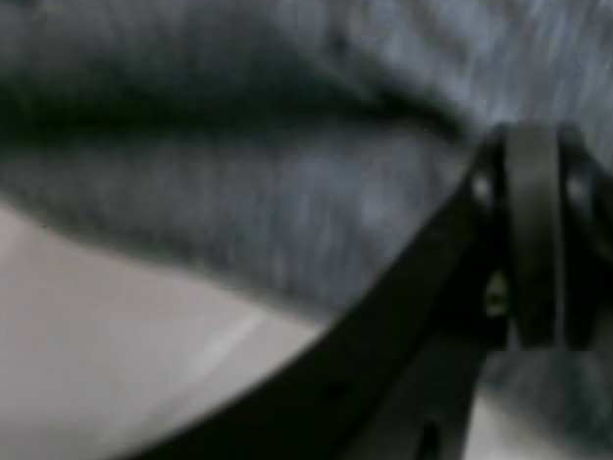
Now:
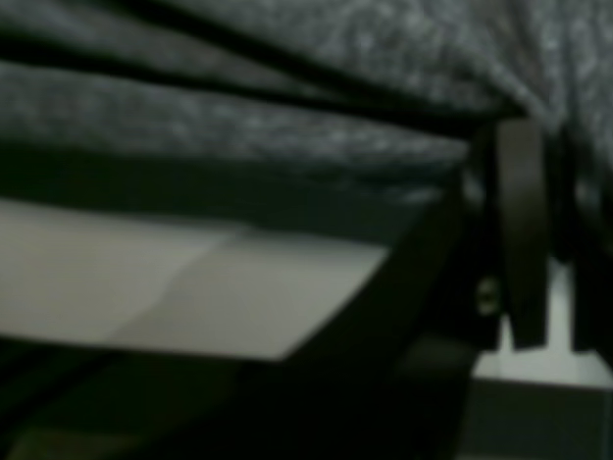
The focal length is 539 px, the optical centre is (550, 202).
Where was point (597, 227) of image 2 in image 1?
on the gripper
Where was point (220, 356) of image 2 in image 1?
out of view
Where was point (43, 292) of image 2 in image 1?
out of view
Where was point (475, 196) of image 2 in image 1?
on the gripper
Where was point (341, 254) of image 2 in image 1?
out of view
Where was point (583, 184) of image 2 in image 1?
on the gripper
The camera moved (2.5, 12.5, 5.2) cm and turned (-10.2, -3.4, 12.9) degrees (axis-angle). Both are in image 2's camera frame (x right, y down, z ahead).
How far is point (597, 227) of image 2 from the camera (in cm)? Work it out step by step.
In image 1: it moves with the camera, so can't triangulate
Depth by eye: about 9.0 cm
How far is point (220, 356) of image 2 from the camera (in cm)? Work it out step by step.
In image 1: out of view, so can't triangulate
Depth by eye: about 13.5 cm
